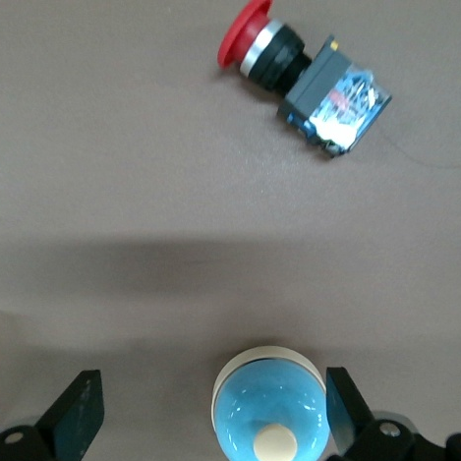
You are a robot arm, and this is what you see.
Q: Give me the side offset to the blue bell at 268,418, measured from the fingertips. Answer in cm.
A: Right by 2.5 centimetres.
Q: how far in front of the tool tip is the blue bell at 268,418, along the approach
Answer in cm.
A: 0.8 centimetres.
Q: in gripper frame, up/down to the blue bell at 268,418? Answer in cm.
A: Down by 2.5 centimetres.
